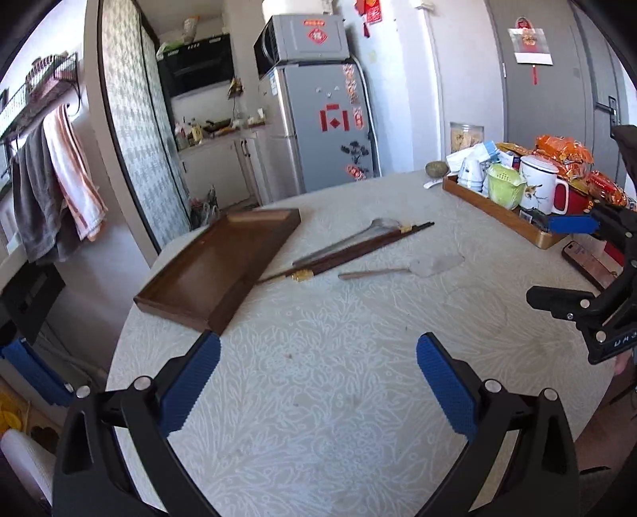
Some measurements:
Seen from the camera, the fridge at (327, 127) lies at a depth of 927 mm.
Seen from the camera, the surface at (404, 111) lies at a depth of 812 mm.
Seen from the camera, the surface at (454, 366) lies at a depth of 76 mm.
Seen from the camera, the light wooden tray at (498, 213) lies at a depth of 351 mm.
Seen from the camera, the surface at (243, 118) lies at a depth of 1974 mm.
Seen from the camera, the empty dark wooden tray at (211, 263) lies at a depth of 374 mm.
